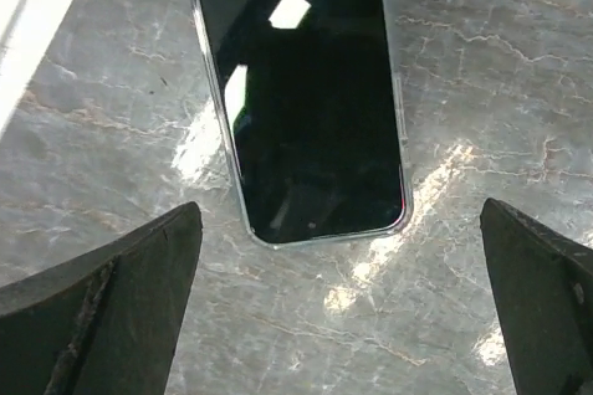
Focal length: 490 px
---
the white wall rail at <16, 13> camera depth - 20 cm
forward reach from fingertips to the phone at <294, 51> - 7 cm
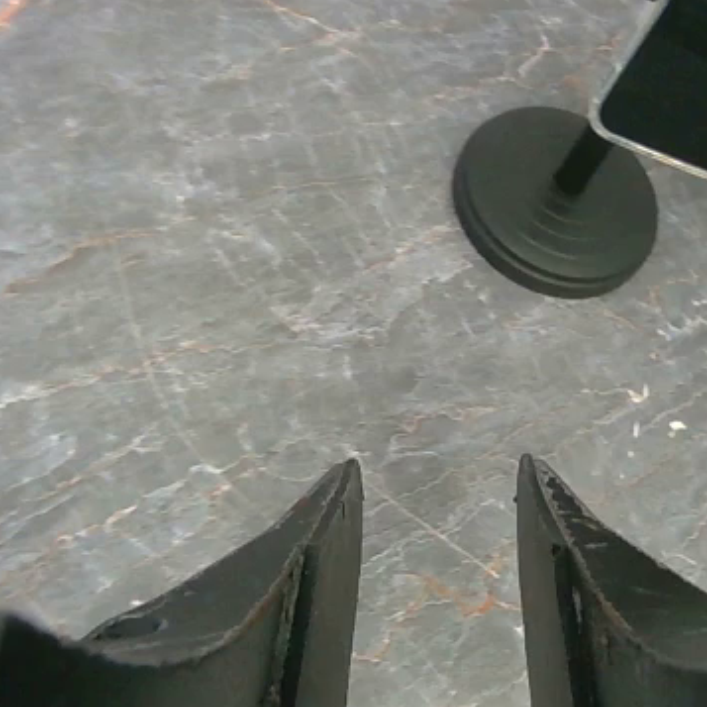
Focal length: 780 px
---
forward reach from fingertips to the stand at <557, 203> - 24 cm
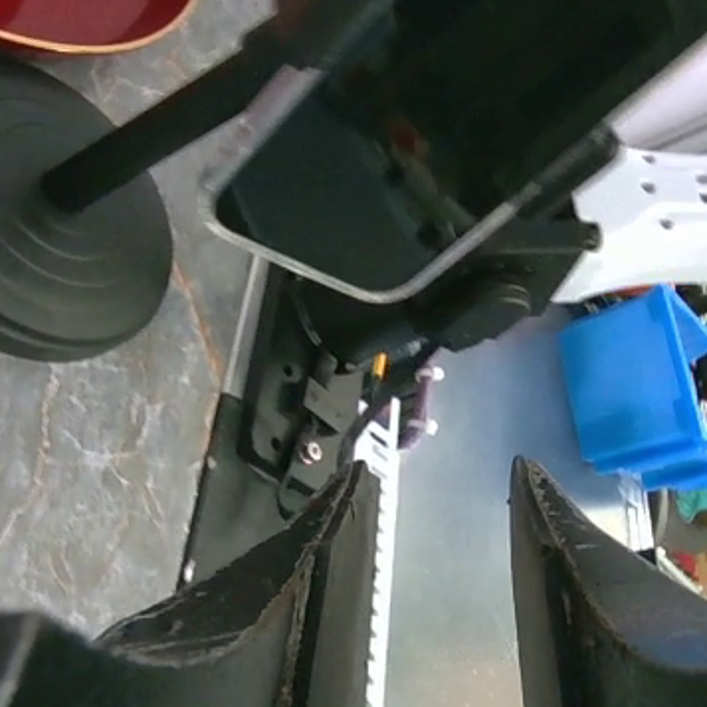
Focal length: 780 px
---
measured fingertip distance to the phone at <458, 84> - 10 cm
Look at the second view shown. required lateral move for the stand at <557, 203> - Right
